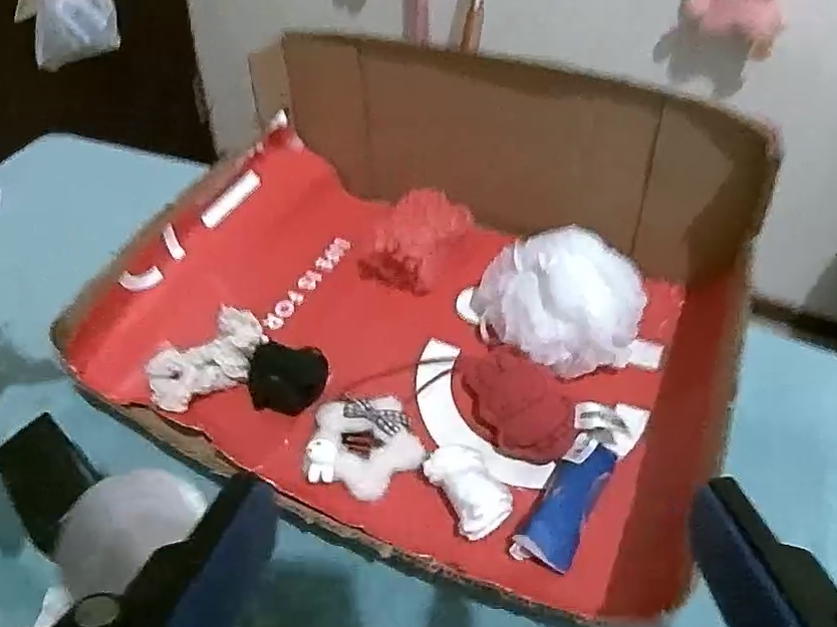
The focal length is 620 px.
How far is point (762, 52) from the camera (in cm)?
96.3
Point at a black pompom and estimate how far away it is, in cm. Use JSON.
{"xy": [285, 378], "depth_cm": 31.8}
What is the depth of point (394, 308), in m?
0.395
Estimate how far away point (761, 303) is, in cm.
139.8
